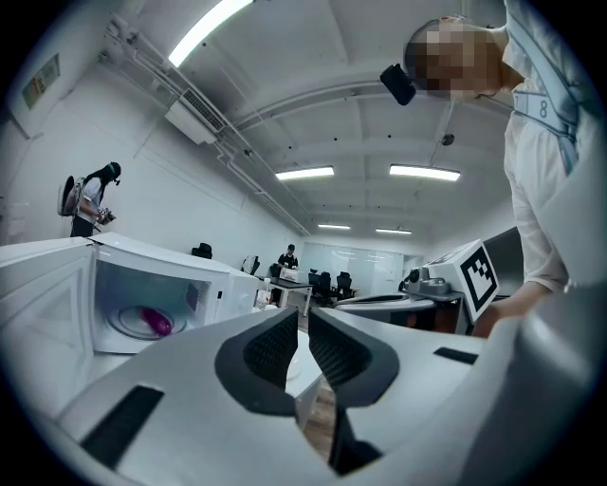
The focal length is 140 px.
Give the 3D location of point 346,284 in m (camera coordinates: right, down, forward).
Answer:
(1.279, 1.306, 4.065)

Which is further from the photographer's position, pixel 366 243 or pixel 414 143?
pixel 366 243

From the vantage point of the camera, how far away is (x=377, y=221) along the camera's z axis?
5499 millimetres

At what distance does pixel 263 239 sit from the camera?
4425mm

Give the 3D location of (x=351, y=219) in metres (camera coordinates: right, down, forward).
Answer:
(2.035, -0.886, 5.900)

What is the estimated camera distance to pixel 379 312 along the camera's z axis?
112 millimetres

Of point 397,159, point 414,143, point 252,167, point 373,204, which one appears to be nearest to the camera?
point 414,143

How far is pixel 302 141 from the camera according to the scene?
2740mm

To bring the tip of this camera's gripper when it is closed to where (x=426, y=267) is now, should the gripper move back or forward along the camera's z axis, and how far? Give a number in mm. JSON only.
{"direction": "forward", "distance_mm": 41}

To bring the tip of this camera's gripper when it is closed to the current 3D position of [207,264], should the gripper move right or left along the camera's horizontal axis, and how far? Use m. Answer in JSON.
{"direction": "left", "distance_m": 0.308}

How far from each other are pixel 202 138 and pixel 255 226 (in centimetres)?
261.0

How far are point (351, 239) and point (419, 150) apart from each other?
4.074 meters

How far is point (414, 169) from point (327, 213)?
3.920 metres

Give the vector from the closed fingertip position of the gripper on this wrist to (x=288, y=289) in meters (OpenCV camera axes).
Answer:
(-0.244, 0.720, 2.093)

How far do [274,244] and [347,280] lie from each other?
2701mm

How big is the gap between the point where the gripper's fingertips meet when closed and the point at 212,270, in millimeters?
336

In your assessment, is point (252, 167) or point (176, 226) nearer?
point (176, 226)

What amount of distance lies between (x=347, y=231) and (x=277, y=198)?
321.5 cm

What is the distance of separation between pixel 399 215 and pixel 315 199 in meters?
3.173

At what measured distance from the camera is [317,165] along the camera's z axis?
3.406m

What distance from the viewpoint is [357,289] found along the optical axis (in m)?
5.029

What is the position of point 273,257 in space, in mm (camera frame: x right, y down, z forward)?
(-1056, 607, 4952)

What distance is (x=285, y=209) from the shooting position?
439.3cm

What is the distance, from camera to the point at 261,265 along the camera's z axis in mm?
4413

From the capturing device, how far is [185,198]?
221.7cm

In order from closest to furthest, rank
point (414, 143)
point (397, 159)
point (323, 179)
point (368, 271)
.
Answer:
point (414, 143) < point (397, 159) < point (323, 179) < point (368, 271)

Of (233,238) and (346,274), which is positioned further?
(346,274)
